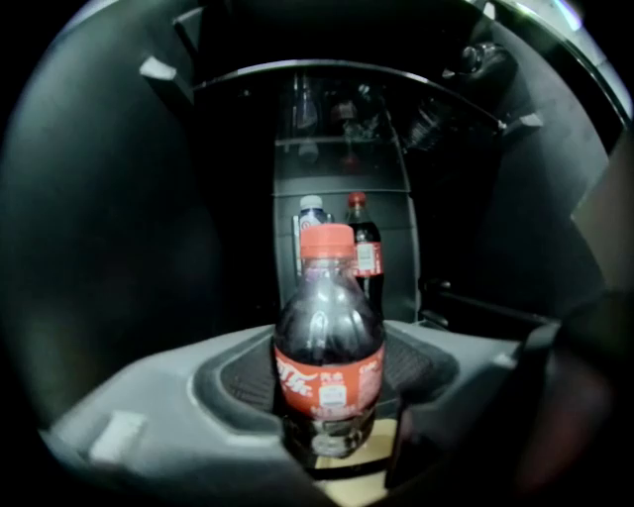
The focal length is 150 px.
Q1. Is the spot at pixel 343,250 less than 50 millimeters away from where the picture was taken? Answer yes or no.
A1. No.

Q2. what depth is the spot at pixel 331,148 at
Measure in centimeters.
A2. Roughly 30.1 centimeters.

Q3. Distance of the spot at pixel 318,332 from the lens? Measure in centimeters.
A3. Roughly 8.1 centimeters.

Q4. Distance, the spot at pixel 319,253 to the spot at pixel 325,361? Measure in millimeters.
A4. Roughly 66 millimeters.

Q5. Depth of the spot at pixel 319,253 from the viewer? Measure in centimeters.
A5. Roughly 9.6 centimeters.

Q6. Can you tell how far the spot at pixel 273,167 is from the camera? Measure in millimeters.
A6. Roughly 298 millimeters.

